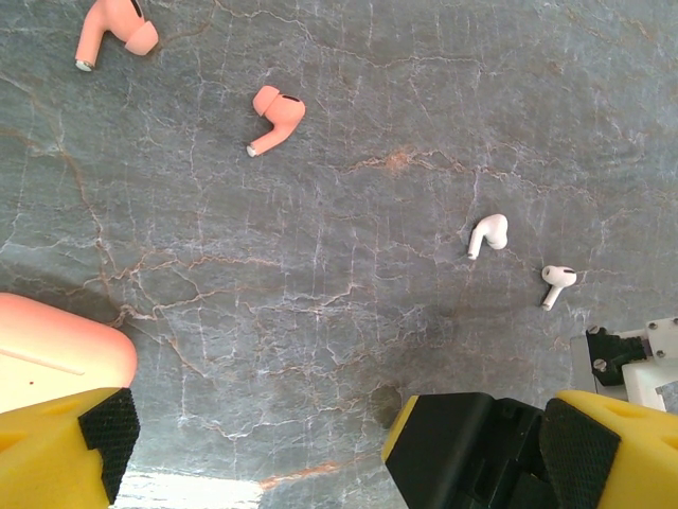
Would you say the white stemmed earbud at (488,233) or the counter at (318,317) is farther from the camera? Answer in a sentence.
It would be the white stemmed earbud.
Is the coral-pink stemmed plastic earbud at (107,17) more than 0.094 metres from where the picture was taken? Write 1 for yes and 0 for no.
1
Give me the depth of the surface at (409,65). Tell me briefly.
Somewhere near 0.226 metres.
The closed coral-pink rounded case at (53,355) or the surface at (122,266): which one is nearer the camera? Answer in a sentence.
The closed coral-pink rounded case at (53,355) is closest.
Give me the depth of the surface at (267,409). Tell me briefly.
About 0.200 metres.
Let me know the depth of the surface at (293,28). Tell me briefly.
Maybe 0.193 metres.
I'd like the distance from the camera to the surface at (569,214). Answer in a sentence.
The camera is 0.306 metres from the surface at (569,214).
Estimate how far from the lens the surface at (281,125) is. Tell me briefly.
Roughly 0.185 metres.
